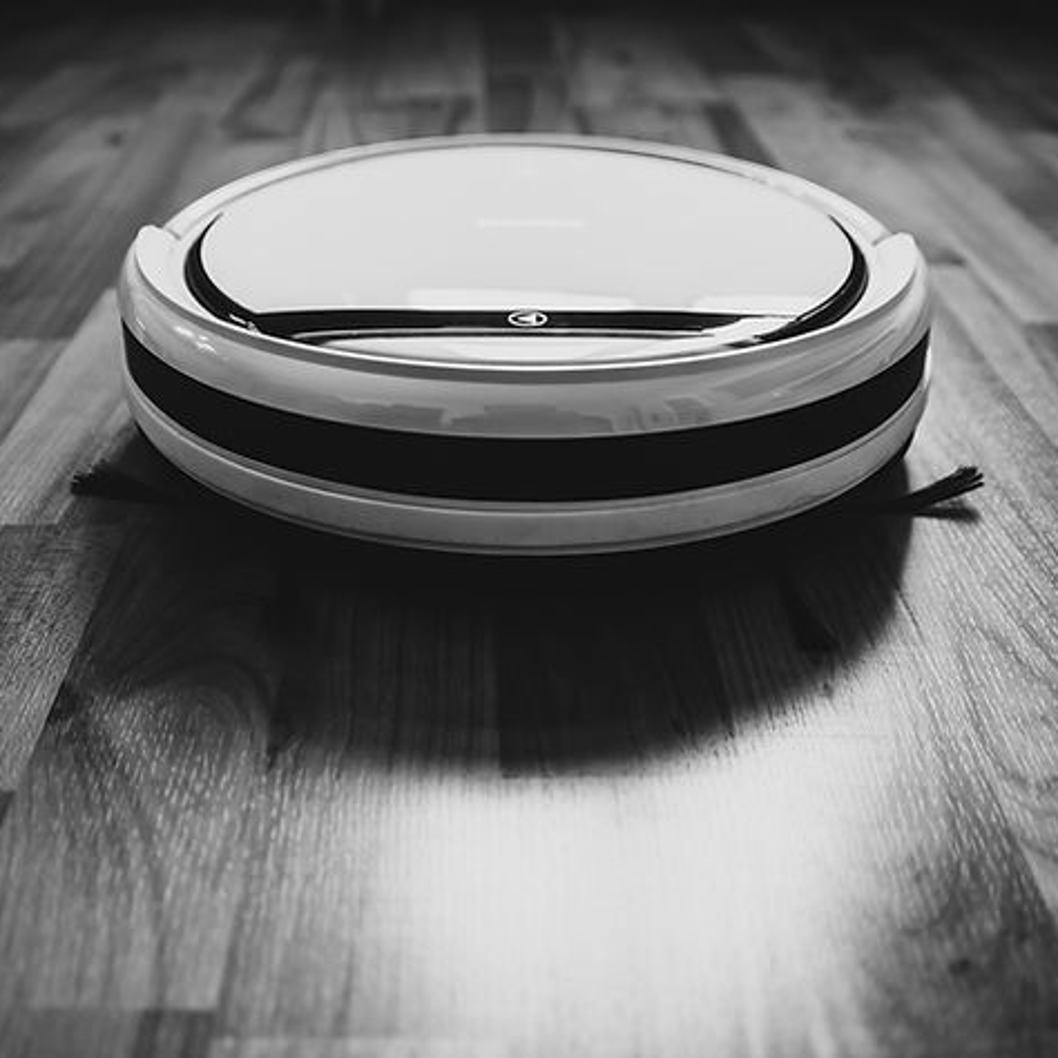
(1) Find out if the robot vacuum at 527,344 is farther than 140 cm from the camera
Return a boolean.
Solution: false
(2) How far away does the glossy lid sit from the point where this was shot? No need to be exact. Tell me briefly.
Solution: 83 cm.
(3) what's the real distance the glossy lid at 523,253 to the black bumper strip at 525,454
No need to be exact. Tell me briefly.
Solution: My estimate is 14 cm.
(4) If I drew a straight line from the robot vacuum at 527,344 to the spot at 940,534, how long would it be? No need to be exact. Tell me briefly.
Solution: Close to 20 cm.
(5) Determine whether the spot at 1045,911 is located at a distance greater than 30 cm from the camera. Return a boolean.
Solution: true
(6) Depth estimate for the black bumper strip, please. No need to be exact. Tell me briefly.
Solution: Somewhere near 72 cm.
